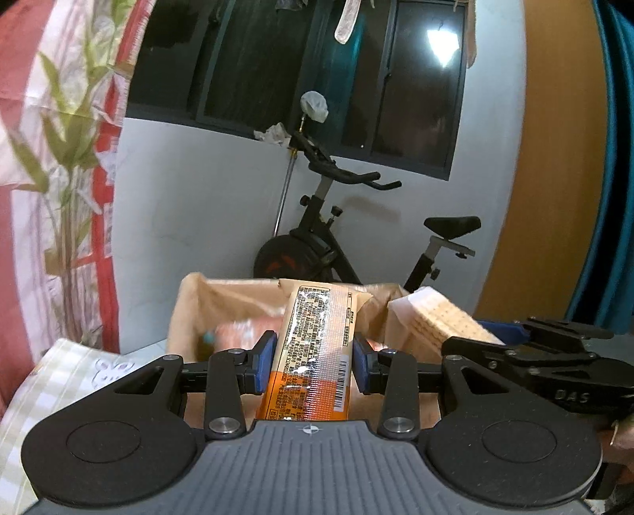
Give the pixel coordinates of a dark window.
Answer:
(277,59)

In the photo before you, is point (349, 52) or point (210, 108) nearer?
point (210, 108)

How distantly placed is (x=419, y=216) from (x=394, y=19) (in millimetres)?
1317

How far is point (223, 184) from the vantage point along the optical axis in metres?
1.34

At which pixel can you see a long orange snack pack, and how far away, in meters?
(312, 356), 0.128 meters

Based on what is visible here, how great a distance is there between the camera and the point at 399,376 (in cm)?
8.3

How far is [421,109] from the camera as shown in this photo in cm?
137.8

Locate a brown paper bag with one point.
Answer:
(194, 305)

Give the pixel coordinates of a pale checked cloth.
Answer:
(59, 376)

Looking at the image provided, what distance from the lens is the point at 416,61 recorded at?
1.33 meters

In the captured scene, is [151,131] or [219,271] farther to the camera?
[219,271]

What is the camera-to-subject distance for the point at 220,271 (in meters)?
1.50

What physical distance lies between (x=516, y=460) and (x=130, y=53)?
34.27 inches

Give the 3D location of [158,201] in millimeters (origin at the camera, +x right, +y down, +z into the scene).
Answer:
(-608, -266, 1057)

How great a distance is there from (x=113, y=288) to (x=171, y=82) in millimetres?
973

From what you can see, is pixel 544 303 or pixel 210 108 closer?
pixel 544 303

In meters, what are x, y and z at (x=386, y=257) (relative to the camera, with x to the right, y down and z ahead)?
(0.400, -0.052, 1.519)

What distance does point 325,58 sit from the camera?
1.66 m

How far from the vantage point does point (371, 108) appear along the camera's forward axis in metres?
1.56

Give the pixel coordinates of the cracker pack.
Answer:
[431,317]

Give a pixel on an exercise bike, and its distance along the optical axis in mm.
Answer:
[317,237], 1401 mm

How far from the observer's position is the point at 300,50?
5.167 ft

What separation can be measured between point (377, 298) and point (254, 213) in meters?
1.29
